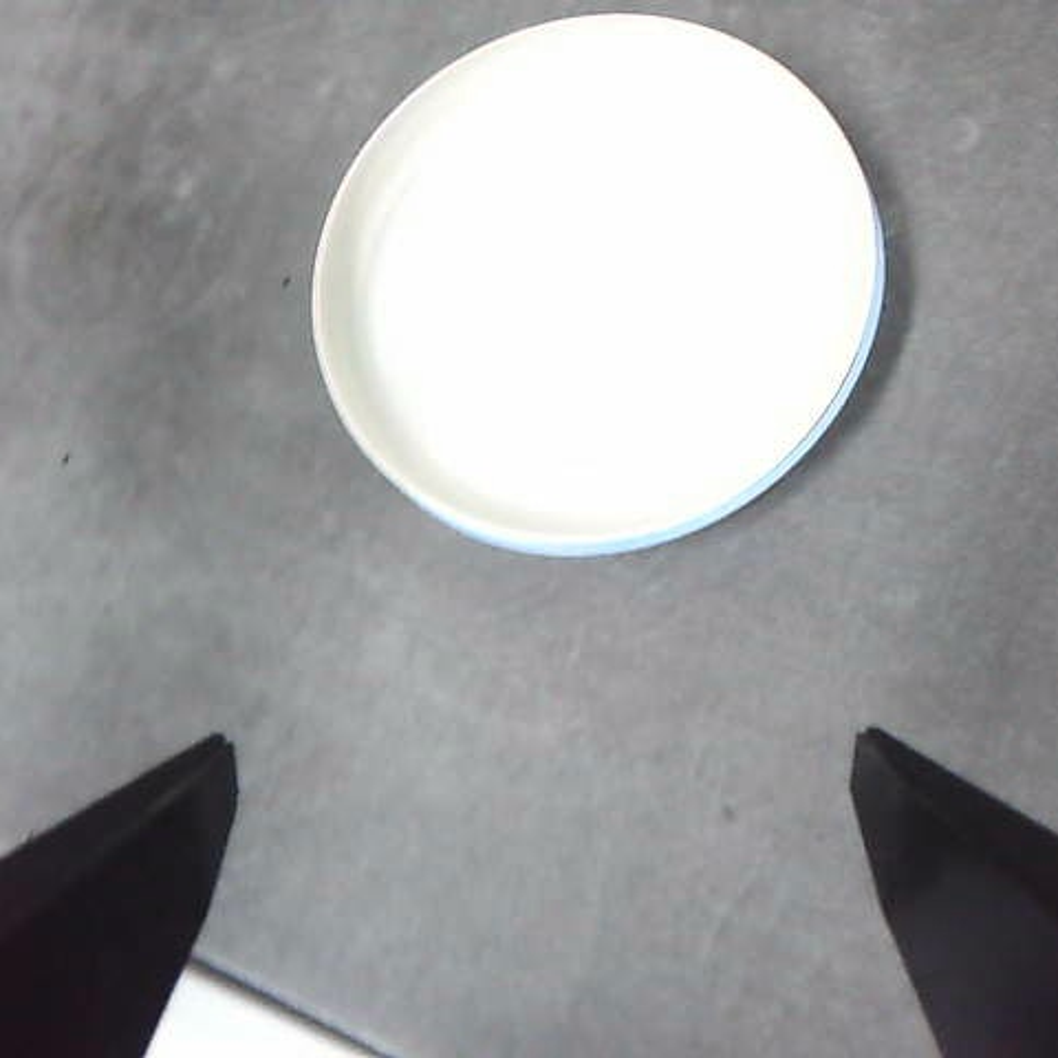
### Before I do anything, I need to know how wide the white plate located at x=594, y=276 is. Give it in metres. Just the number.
0.207

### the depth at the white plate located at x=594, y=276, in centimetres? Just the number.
38.7

